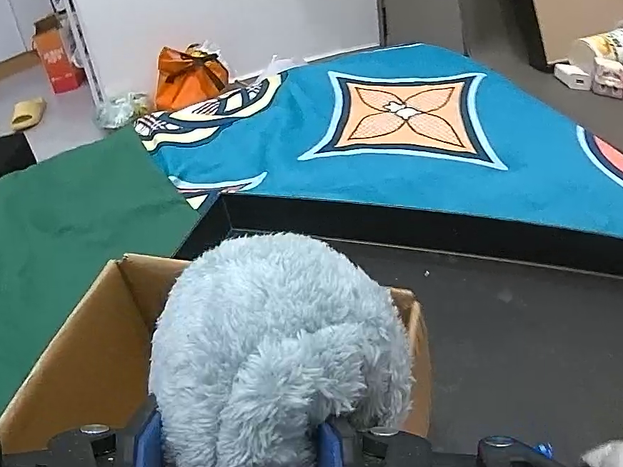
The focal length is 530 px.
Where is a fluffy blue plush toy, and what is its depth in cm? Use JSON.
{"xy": [276, 370], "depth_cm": 10.7}
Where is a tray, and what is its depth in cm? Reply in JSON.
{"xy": [584, 322], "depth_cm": 28.6}
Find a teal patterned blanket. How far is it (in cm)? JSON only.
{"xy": [441, 142], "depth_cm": 46.2}
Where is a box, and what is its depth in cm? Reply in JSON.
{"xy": [77, 365], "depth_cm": 23.7}
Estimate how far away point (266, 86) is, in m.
0.606
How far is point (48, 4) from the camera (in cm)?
217.7
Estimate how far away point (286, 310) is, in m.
0.112
